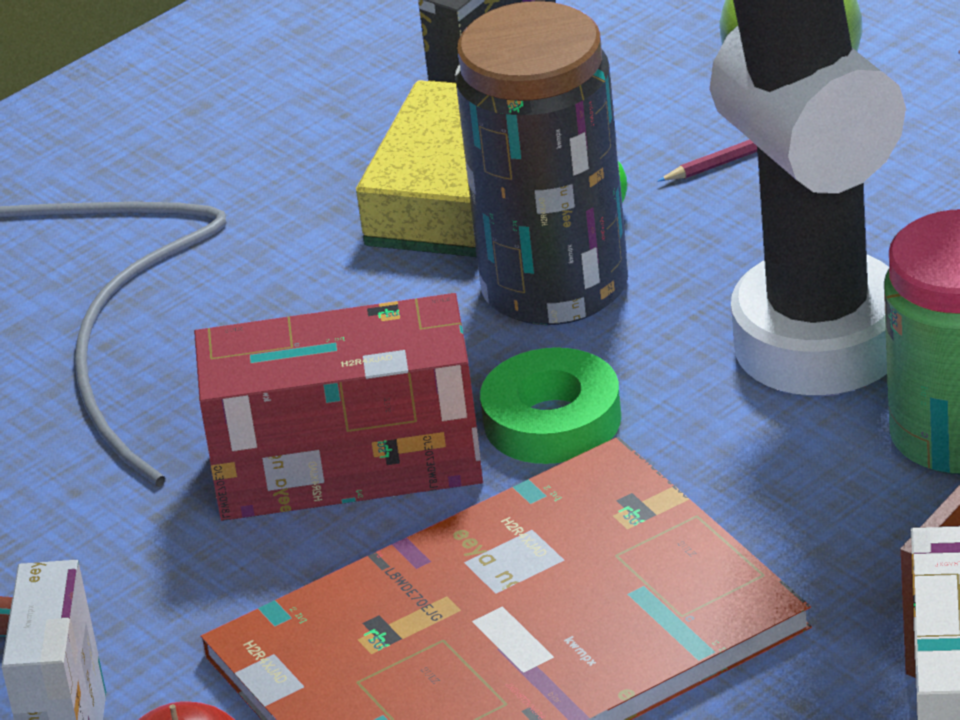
depth separation the book at (520, 610) to the spot at (394, 52)	0.41 meters.
the spot at (441, 148) vs the box at (52, 646) depth delta	0.36 meters.
sensor-to-jar at (542, 162) distance	1.85 meters.
distance camera to the spot at (310, 566)	1.79 meters.
